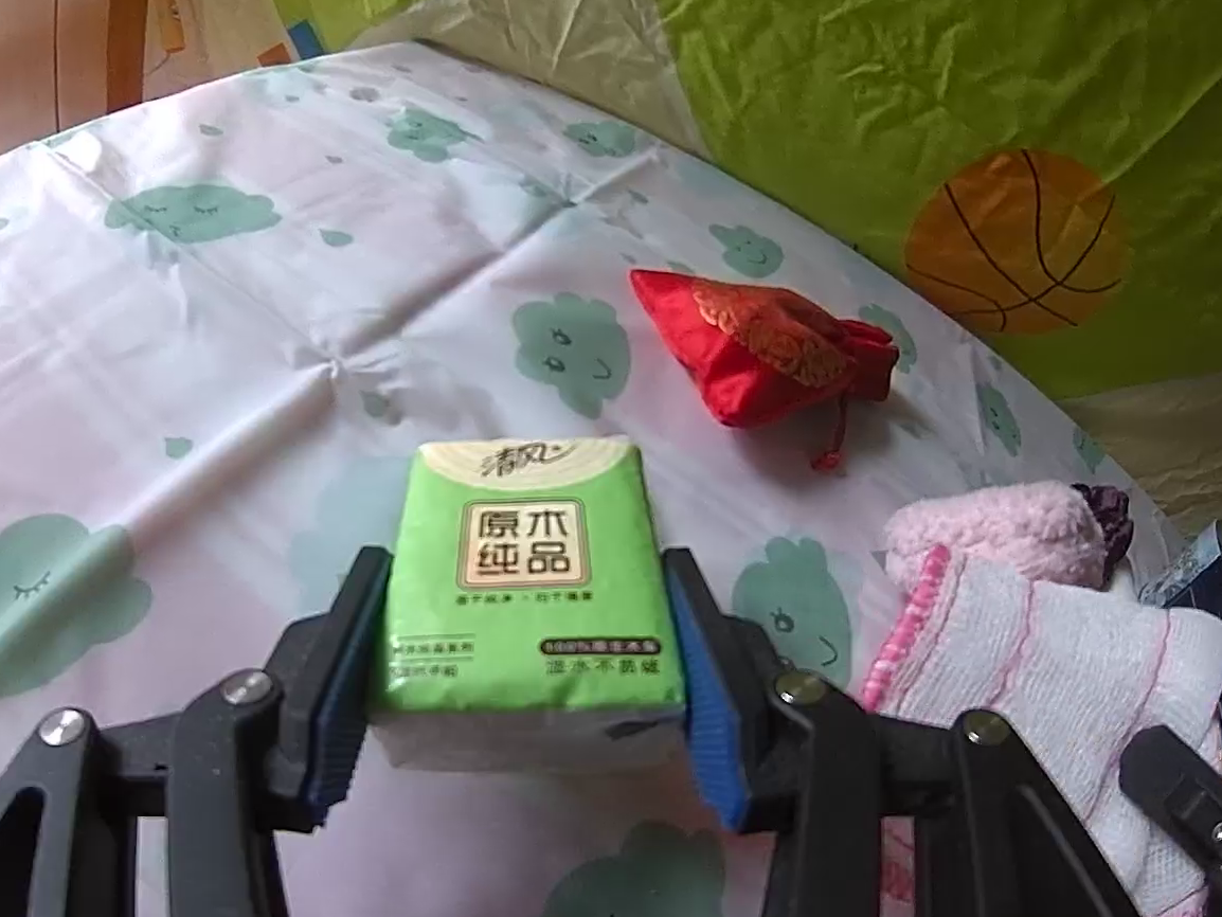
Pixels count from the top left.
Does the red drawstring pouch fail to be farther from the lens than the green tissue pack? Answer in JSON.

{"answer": "no"}

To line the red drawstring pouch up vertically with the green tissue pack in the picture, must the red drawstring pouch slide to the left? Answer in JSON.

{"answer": "yes"}

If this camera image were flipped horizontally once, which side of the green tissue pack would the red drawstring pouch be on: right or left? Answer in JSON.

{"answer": "left"}

